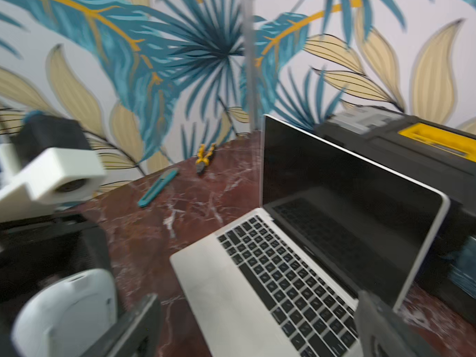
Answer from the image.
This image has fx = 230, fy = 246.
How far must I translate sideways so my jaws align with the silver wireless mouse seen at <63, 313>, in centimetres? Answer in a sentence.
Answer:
It's 11.4 cm left.
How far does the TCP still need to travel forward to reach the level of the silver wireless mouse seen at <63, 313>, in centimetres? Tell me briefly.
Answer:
Roughly 2.3 cm ahead of the tips.
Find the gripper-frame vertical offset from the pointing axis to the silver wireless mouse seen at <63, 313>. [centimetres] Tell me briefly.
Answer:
4.1 cm down relative to the gripper axis.
